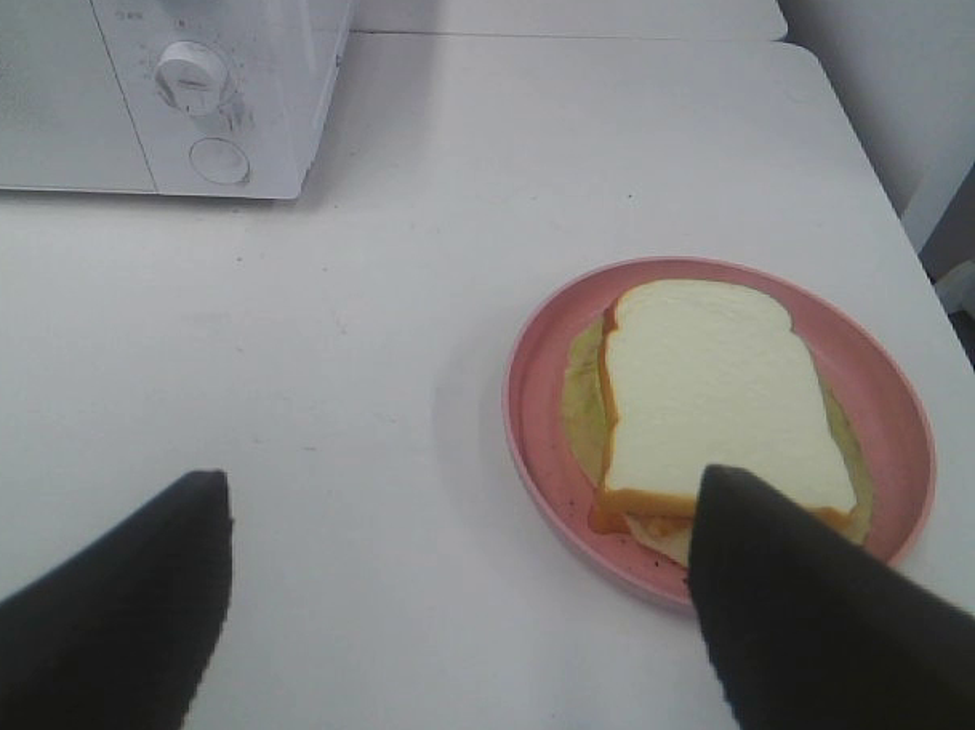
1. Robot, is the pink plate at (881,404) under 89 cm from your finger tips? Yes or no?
yes
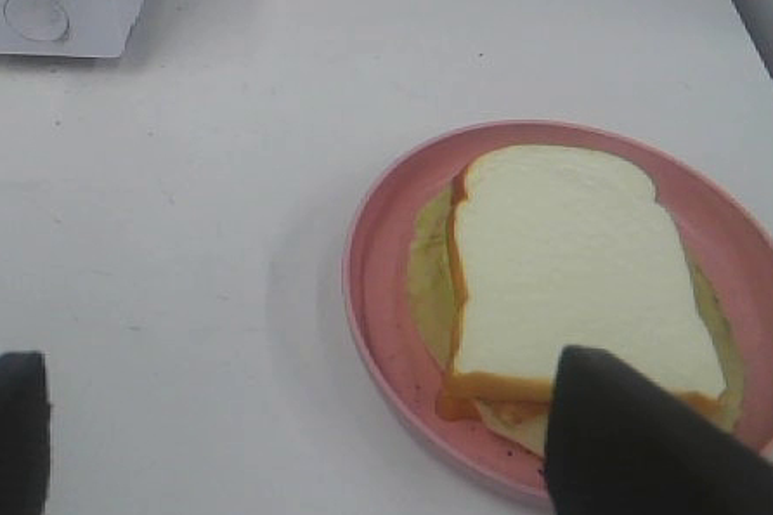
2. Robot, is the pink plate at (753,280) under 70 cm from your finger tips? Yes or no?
yes
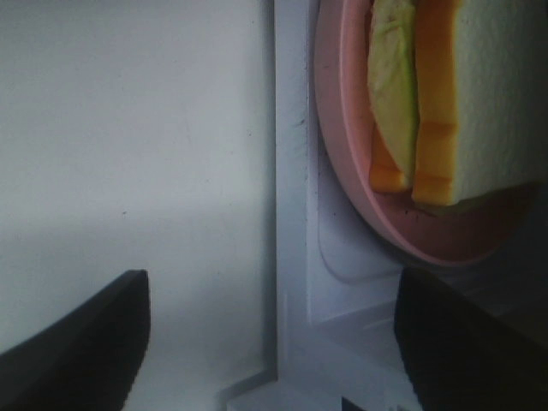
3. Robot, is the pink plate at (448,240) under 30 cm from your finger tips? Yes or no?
yes
